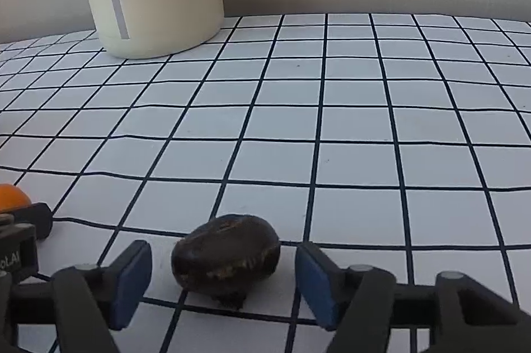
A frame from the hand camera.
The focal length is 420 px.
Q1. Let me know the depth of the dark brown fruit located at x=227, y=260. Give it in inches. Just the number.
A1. 5.1

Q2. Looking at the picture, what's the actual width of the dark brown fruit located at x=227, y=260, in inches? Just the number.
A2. 1.4

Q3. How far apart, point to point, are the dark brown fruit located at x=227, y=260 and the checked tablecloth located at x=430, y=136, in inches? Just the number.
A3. 6.3

